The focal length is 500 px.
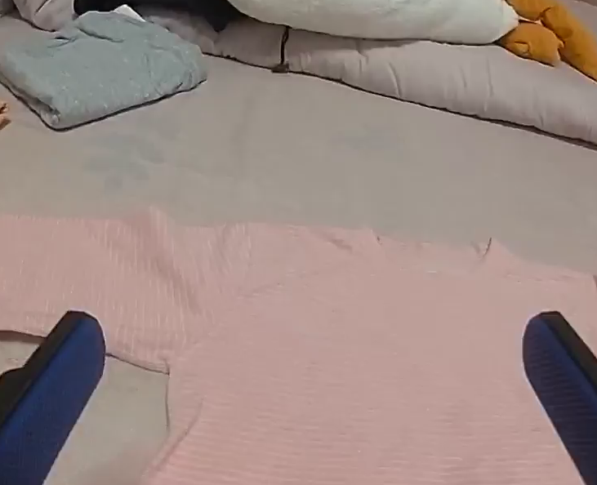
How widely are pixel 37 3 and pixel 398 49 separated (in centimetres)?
46.3

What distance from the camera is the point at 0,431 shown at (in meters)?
0.070

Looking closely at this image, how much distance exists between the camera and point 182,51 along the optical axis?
19.53 inches

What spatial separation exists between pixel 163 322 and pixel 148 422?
6.6cm

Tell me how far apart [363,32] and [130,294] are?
0.445 m

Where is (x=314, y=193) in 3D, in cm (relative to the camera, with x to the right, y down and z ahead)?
(1.4, -4.3, 43.8)

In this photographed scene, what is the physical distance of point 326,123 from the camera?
546 millimetres

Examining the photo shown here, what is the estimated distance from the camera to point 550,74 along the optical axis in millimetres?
624

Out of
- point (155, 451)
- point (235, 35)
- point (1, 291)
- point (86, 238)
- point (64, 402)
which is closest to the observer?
point (64, 402)

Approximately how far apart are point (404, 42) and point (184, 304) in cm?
48.6

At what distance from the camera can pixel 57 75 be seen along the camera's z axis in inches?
15.18

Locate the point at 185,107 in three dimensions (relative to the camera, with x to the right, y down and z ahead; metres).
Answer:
(-0.114, -0.133, 0.479)

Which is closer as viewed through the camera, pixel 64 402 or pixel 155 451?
pixel 64 402

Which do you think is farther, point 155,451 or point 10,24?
point 10,24

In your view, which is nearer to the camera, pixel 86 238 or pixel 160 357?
pixel 160 357

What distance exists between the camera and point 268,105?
53.8 centimetres

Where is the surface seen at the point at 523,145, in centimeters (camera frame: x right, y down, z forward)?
(30.1, -12.4, 61.4)

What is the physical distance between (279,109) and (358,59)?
14.7cm

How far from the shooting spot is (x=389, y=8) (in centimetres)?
55.6

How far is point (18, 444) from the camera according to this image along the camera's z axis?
0.242 ft

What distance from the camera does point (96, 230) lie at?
0.322 meters

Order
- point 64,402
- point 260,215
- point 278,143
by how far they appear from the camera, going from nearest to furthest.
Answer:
point 64,402 → point 260,215 → point 278,143

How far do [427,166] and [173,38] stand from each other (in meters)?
0.314
